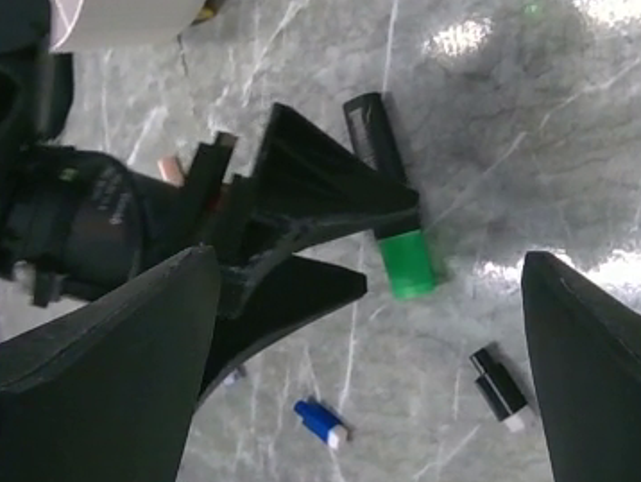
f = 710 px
What's the distance from my viewpoint to point (419,294) in cm?
Answer: 37.2
What's the distance from my viewpoint to point (274,232) in cm?
Answer: 26.5
What's the distance from my viewpoint to point (496,101) in cm?
Answer: 30.7
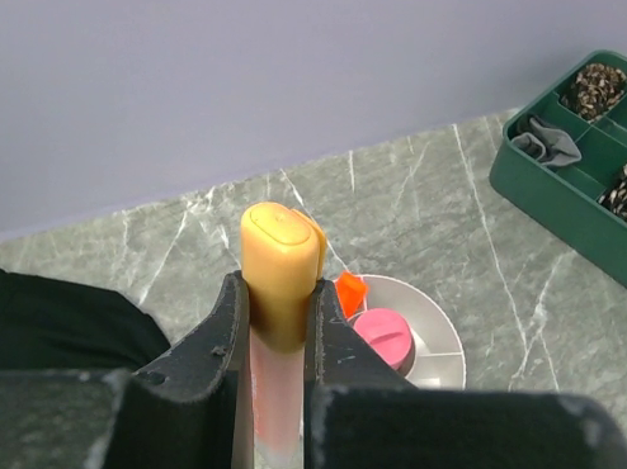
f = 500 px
What's the distance from my viewpoint to point (538,283) in cm?
Answer: 54.2
What's the distance from my viewpoint to point (72,118) in cm?
Answer: 46.3
What's the distance from my viewpoint to point (444,89) in cm?
Answer: 61.0
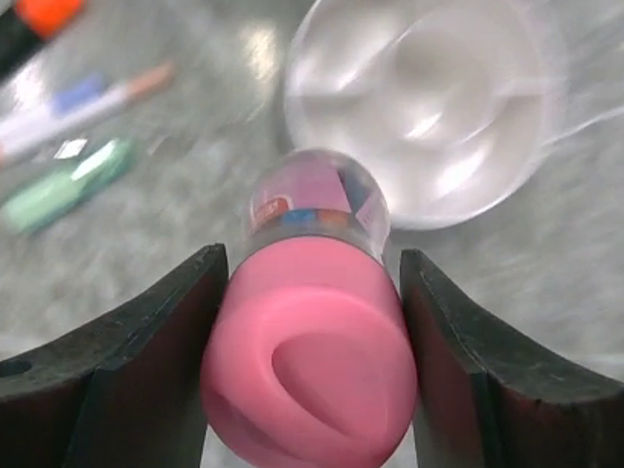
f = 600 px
What's the distance from my viewpoint to point (189,136) in cm?
Answer: 39.5
What's the distance from my viewpoint to point (246,153) in cm?
Answer: 40.0
What's the distance from my viewpoint to point (467,201) in cm?
Answer: 36.9
